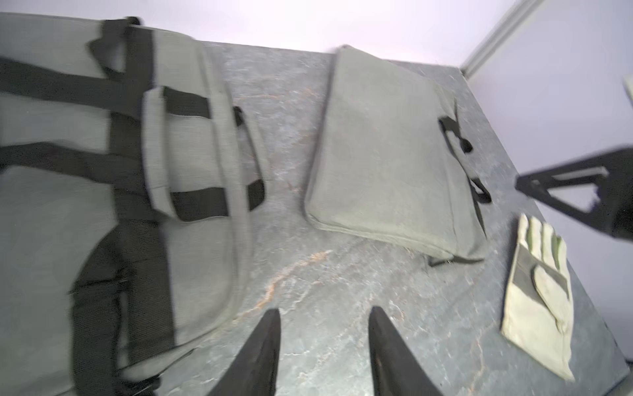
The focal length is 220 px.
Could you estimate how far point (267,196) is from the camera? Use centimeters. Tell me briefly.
Point (267,196) appears at a camera distance of 33.5cm.
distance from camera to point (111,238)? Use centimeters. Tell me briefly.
From where the picture was taken, point (111,238) is about 21.3cm away.
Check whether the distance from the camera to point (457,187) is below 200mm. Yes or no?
no
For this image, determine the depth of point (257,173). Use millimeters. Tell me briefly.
The estimated depth of point (257,173) from the camera is 349mm.
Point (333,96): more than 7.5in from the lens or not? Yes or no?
yes
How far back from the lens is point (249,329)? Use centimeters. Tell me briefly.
From the lens, point (249,329) is about 27.0cm away.
